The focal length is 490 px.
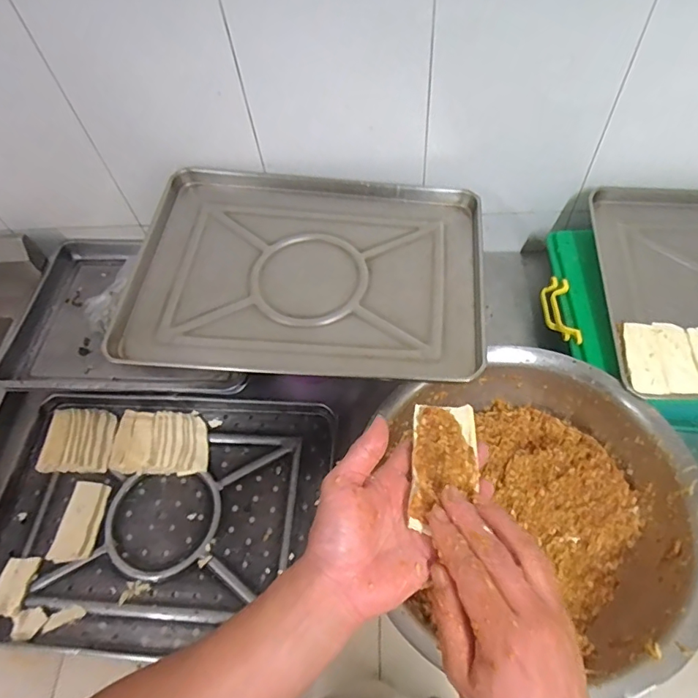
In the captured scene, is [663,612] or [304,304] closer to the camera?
[663,612]

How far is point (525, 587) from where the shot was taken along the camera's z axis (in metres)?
0.337

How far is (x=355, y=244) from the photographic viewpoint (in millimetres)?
873

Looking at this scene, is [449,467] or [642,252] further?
[642,252]

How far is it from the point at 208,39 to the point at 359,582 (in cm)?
101.3

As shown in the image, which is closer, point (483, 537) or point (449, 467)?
point (483, 537)

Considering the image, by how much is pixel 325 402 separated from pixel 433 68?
586 mm

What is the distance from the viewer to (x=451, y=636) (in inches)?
13.66

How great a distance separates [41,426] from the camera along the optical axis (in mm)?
920

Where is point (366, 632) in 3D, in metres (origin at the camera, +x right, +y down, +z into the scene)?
(0.048, 0.760, 1.314)

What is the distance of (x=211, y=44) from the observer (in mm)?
964

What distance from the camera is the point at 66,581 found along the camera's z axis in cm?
78.7

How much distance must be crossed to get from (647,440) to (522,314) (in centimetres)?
36.5

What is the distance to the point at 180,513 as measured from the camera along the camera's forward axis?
832 millimetres

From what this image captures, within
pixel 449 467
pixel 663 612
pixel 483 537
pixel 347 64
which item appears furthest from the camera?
pixel 347 64

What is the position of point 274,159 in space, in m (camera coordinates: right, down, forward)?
(-0.141, -0.355, 0.920)

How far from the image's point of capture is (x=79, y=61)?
0.872 meters

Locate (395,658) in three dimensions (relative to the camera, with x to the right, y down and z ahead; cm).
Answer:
(12.1, 80.4, 127.7)

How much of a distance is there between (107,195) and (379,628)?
131.6cm

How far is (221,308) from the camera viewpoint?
2.651 ft

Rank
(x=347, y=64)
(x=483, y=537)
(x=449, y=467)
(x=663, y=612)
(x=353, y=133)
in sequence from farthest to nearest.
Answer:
(x=353, y=133) > (x=347, y=64) > (x=663, y=612) > (x=449, y=467) > (x=483, y=537)

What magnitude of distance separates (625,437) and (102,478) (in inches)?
34.30

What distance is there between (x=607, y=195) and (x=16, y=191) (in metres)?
1.306
